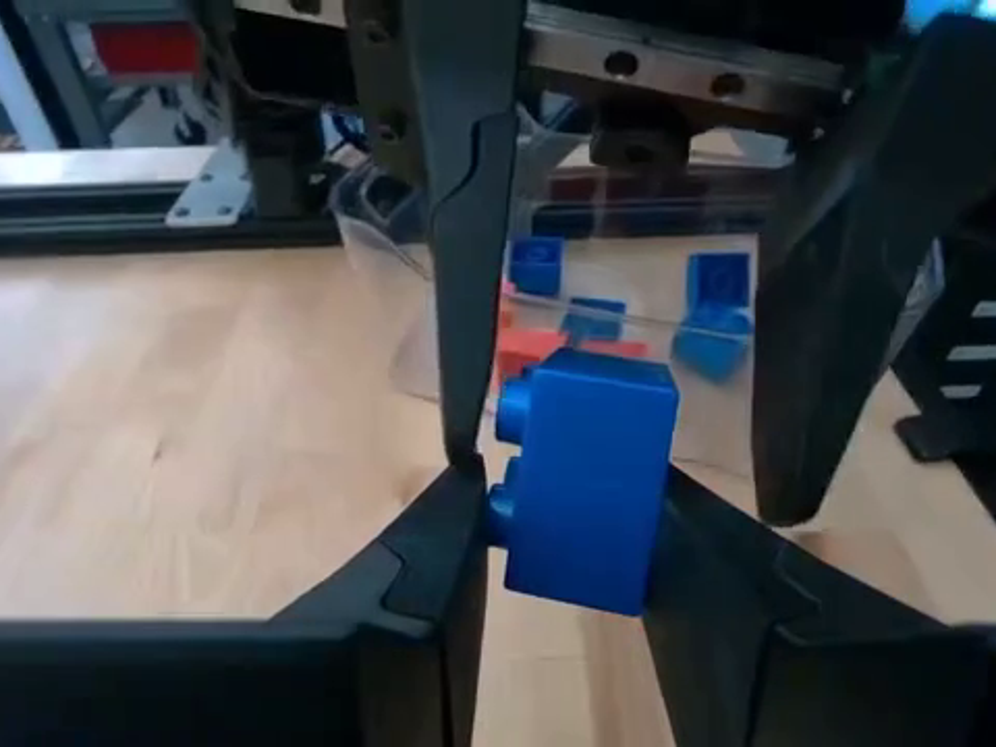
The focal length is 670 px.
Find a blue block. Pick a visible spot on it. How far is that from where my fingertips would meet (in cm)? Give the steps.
Where the fingertips would meet: at (557, 498), depth ≈ 11.0 cm
Blue block: at (588, 411), depth ≈ 8.6 cm
Forward = object depth − fingertip depth = 8.6 − 11.0 = -2.4 cm
Right of the fingertips ≈ 0.2 cm
Down from the fingertips ≈ -1.5 cm
Distance = √(forward² + right² + down²) = √((-2.4)² + 0.2² + (-1.5)²) = 2.8 cm
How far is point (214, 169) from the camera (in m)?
0.51
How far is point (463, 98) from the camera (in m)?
0.10
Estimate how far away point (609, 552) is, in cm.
8.8
